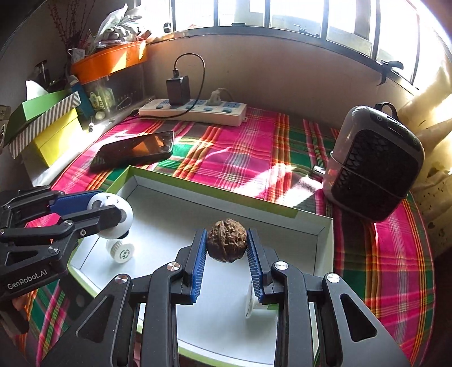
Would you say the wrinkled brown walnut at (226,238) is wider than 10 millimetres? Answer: yes
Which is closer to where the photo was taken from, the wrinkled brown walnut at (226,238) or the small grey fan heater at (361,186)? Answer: the wrinkled brown walnut
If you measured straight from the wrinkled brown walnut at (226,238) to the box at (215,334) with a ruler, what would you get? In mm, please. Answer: 91 millimetres
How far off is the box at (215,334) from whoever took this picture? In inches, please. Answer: 4.3 inches
